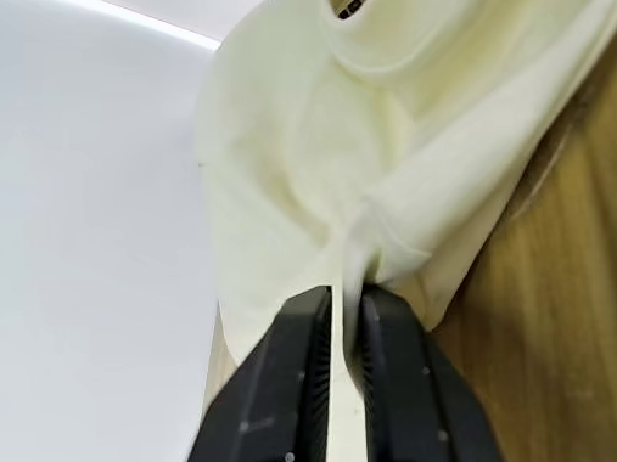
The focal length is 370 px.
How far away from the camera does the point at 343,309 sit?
0.277 feet

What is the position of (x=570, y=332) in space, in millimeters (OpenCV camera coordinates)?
(59, 23, 77)

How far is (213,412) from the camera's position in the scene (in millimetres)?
61

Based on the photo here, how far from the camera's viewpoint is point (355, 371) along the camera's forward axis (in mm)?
84

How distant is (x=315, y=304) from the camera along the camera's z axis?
3.11 inches

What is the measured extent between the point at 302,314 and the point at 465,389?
0.113ft

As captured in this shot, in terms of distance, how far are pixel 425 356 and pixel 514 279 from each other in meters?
0.042

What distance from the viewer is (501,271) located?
0.302 ft

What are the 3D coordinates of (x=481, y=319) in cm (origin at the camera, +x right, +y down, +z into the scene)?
(4.7, 2.4, 9.6)

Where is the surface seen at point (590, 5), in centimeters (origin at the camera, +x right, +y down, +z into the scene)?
(6.9, -5.5, 8.7)

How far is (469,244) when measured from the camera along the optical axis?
0.091 meters

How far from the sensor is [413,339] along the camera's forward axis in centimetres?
6.5

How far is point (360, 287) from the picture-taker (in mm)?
84

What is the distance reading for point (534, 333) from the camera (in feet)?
0.276
